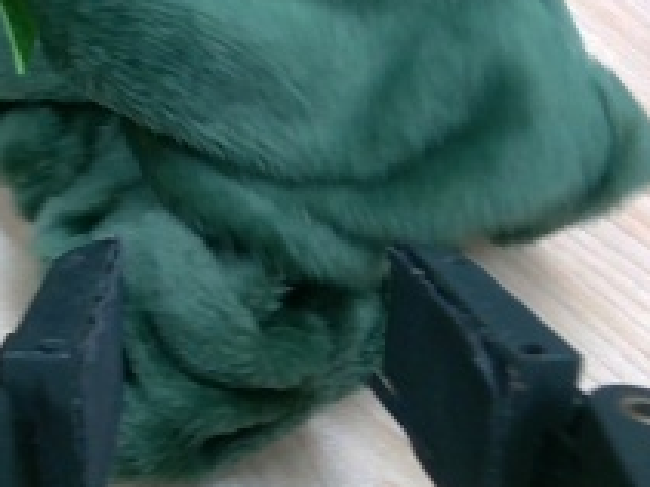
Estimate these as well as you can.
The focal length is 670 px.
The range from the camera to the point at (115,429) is 84 millimetres.
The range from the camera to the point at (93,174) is 114 millimetres.
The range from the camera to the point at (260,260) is 115 millimetres.
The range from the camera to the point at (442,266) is 93 millimetres.
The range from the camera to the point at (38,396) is 65 millimetres.
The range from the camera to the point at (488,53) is 131 millimetres.
